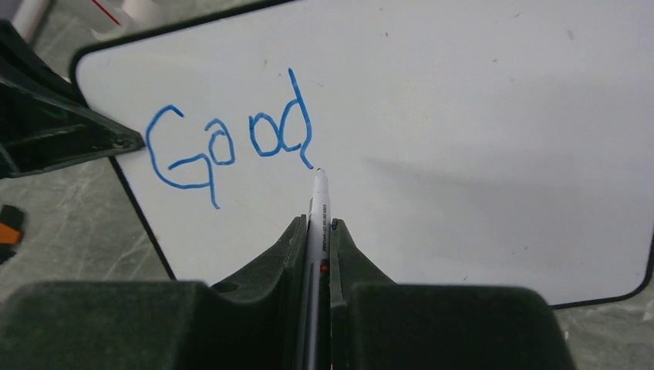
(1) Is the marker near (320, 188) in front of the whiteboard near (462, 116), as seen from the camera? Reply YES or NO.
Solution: YES.
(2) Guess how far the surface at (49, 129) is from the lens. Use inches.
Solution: 9.4 in.
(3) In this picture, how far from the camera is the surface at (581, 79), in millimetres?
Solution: 232 mm.
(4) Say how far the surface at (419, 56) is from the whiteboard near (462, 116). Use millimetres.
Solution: 54 mm.
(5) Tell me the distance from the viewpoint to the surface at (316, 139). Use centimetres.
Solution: 25.9 cm.
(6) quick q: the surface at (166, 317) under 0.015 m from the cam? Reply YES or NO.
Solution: NO.
